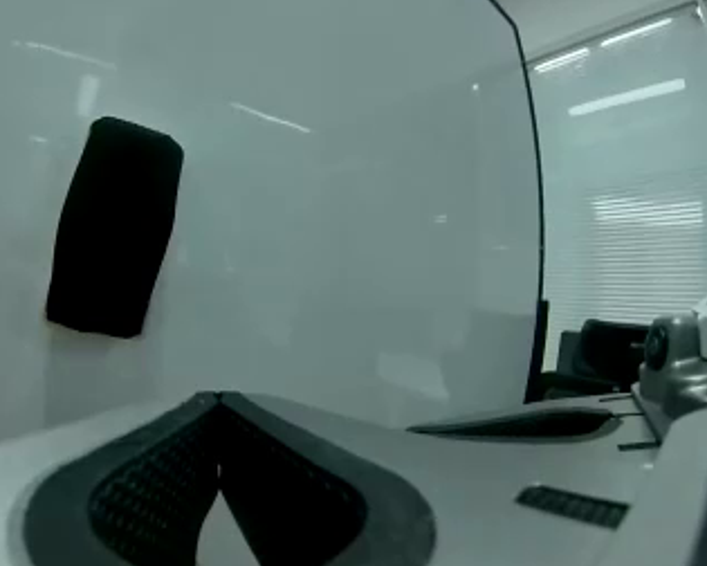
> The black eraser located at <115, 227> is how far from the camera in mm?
138 mm.
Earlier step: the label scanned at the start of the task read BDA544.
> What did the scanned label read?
BDA544
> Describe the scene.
A gripper with dark fingertips faces a glossy, pale surface with a black rounded block on it. On the right, there are window blinds, ceiling lights and dark furniture in the background. The whole picture has a dim, greenish-grey tint.
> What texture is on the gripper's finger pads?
A bumpy, grid-like texture
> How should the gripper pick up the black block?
Line up the fingers with its narrower sides, close gently, and pull it away without scraping the glossy surface.
